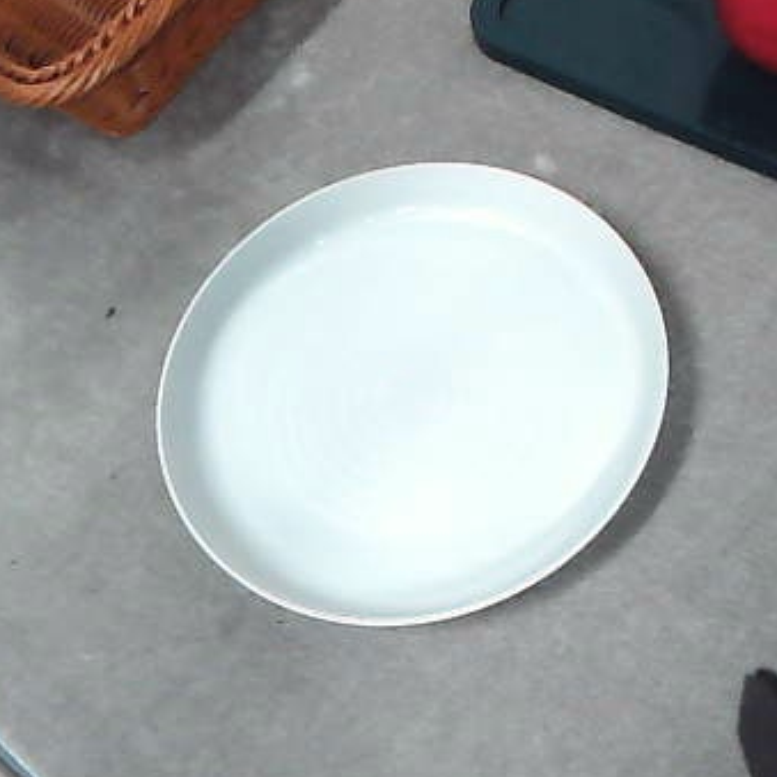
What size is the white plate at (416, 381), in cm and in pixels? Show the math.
True span ~ 18.5 cm
Edge pixels: (159, 395), (665, 395)
Span in the image = 665 - 159 = 506 px
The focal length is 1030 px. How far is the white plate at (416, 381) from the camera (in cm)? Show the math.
Depth = focal length * true span / span in the image = 1030 * 18.5 / 506 = 37.7 cm
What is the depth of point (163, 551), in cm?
38.5
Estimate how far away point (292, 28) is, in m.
0.479
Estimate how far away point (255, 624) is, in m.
0.364
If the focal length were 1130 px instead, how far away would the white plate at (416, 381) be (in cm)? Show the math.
Depth = focal length * true span / span in the image = 1130 * 18.5 / 506 = 41.3 cm
